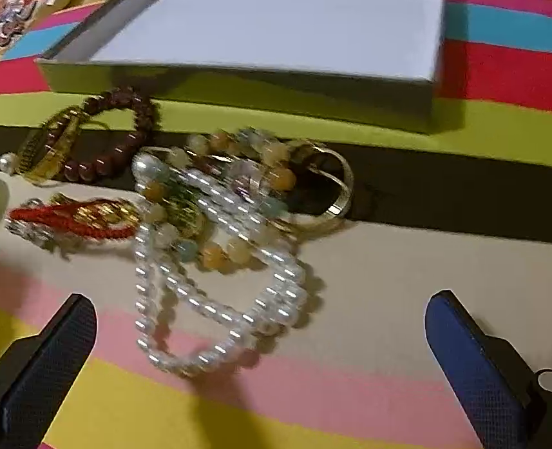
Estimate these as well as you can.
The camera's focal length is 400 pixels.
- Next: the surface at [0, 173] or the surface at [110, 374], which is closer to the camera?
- the surface at [110, 374]
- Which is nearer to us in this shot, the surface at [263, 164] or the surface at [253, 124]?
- the surface at [263, 164]
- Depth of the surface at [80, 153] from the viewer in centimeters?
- 22.8 centimetres
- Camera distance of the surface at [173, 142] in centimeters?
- 21.4 centimetres
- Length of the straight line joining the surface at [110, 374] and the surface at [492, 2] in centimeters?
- 36.1 centimetres
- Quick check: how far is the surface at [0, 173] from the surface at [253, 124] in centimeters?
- 18.9 centimetres
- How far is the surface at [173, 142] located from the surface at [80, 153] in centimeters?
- 6.8 centimetres
